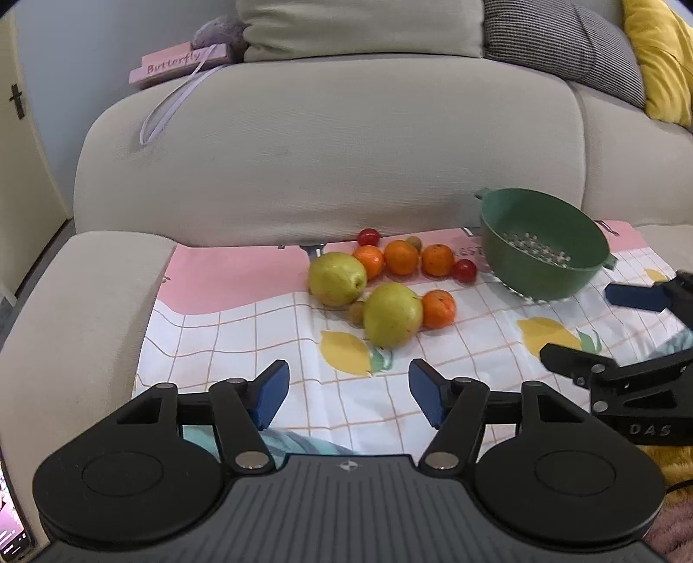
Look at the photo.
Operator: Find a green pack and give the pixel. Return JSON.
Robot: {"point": null}
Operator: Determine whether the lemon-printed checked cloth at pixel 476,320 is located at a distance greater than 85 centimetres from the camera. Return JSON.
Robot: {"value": false}
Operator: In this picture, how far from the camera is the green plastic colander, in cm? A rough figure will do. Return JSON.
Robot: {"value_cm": 44}
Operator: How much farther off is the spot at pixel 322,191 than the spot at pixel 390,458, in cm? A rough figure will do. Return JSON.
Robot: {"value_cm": 40}
